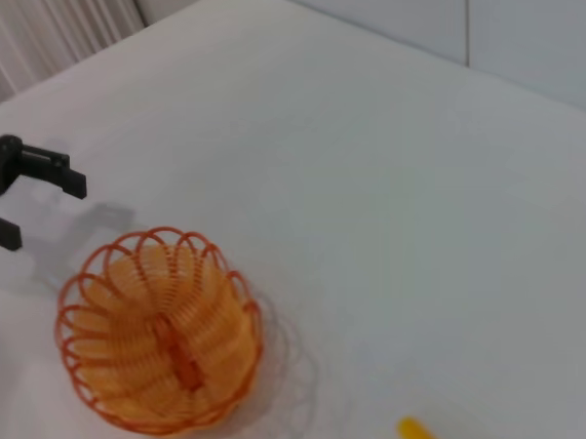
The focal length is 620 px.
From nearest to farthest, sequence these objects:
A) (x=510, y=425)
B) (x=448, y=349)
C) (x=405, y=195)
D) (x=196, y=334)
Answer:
(x=510, y=425)
(x=448, y=349)
(x=196, y=334)
(x=405, y=195)

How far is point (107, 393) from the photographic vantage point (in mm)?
401

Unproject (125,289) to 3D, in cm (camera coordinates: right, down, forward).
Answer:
(-12.7, 5.3, 47.7)

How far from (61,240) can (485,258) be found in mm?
369

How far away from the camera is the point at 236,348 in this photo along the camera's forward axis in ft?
1.372

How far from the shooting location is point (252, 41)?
2.524ft

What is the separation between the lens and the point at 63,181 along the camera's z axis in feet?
1.625

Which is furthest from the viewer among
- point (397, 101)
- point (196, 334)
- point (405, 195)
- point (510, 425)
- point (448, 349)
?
point (397, 101)

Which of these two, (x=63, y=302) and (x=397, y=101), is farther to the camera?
(x=397, y=101)

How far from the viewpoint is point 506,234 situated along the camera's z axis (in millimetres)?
448

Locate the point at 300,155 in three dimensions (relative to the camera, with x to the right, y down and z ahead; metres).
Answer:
(0.007, -0.060, 0.578)

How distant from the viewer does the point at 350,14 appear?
2.443 ft

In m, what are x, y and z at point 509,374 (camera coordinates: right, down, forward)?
(0.128, 0.092, 0.368)

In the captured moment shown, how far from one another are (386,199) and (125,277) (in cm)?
21.4

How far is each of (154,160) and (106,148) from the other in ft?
0.233

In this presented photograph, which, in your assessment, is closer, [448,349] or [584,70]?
[448,349]

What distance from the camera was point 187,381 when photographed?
1.363 ft

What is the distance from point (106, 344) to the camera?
0.443 meters

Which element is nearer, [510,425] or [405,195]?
[510,425]

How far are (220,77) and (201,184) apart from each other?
0.192 m

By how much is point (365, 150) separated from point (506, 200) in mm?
139

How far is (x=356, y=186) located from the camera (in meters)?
0.528
